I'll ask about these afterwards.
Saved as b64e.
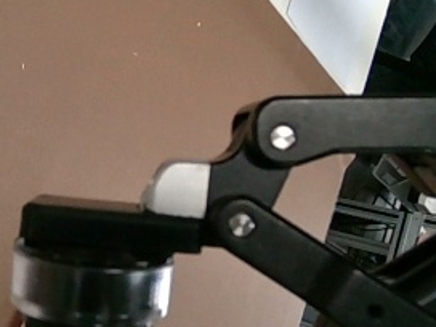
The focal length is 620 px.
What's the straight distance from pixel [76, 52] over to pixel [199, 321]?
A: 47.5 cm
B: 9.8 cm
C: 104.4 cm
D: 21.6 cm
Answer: A
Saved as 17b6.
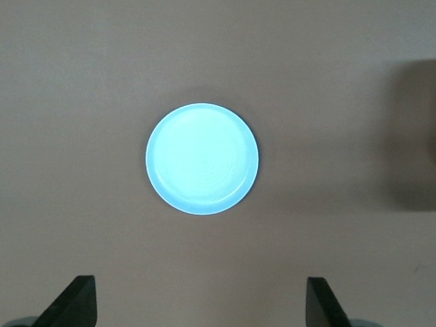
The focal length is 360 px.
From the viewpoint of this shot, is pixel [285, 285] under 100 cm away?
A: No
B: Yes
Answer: B
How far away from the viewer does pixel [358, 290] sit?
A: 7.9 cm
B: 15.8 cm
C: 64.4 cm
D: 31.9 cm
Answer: C
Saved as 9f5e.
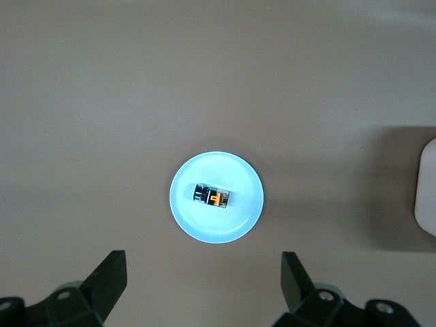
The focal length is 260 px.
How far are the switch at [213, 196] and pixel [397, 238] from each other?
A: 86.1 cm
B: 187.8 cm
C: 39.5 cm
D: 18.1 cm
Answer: C
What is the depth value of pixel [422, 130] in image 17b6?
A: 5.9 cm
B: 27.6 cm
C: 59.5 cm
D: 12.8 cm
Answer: C
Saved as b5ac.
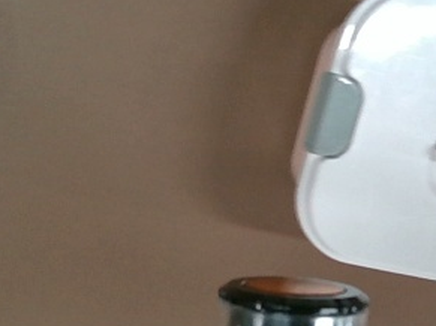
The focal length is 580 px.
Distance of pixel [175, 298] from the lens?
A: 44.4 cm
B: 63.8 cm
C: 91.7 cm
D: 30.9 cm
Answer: B
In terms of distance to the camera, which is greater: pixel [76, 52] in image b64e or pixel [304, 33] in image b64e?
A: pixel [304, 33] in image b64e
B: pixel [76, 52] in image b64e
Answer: A
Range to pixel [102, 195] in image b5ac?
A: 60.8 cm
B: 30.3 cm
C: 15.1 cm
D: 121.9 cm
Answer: A
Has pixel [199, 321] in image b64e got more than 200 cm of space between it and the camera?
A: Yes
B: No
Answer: B
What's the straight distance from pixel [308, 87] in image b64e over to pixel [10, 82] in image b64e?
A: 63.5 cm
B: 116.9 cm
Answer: A
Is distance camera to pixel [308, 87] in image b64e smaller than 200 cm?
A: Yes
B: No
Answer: A
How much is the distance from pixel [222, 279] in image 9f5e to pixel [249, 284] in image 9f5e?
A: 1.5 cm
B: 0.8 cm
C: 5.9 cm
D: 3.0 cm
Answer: C
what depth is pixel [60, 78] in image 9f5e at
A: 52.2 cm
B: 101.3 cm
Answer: A
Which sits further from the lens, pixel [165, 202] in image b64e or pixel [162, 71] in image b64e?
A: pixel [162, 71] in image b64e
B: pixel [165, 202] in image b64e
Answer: A
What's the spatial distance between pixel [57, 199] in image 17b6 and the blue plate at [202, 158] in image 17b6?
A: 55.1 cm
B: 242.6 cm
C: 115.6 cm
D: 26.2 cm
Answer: D
